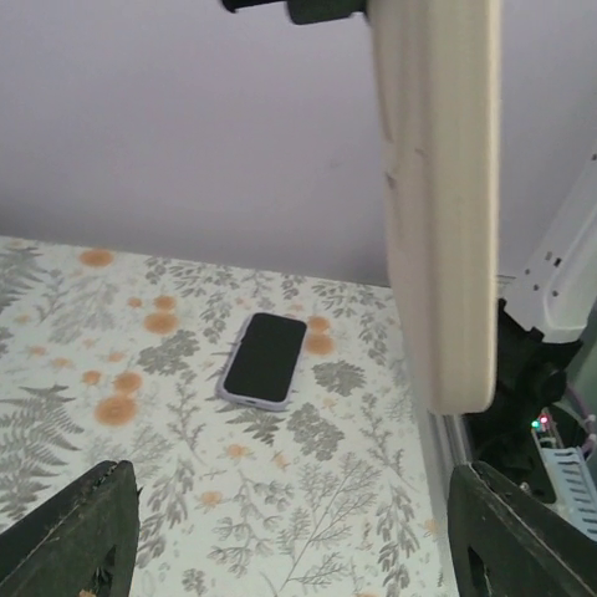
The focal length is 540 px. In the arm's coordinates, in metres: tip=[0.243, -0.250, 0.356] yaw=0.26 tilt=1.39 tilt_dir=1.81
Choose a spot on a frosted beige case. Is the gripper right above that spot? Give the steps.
Frosted beige case: pixel (435, 36)
Where the gripper would land: below the image
Offset right in the image ≈ 0.014 m
Offset up in the image ≈ 0.029 m
Image right, in the arm's axes = (cos(yaw), sin(yaw)) = (cos(0.26), sin(0.26)) = (0.966, 0.257)
Image up, in the arm's axes = (-sin(yaw), cos(yaw)) = (-0.257, 0.966)
Move = offset right * image right + offset up * image up = 0.014 * (0.966, 0.257) + 0.029 * (-0.257, 0.966) = (0.006, 0.032) m
New position = tip + move = (0.243, -0.250) + (0.006, 0.032) = (0.249, -0.218) m
Distance to move = sqrt(0.006^2 + 0.032^2) = 0.033 m
Lined up (within 0.02 m)? 0.033 >= 0.02, so no
